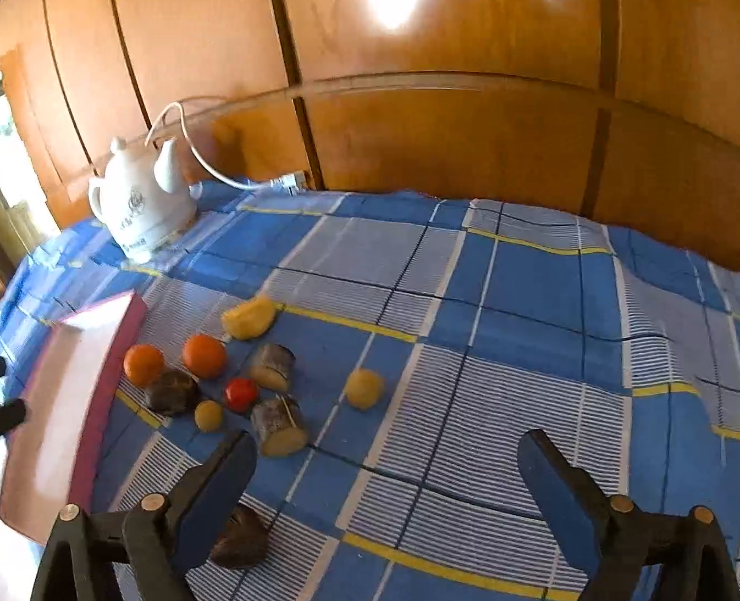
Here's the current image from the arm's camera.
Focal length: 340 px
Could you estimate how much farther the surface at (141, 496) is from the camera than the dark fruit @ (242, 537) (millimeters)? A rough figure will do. 37
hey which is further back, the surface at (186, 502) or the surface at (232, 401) surface at (232, 401)
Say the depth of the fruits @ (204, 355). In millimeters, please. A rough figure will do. 250
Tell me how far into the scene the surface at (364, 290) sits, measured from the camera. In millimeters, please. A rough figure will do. 314
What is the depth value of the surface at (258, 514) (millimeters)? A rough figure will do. 179
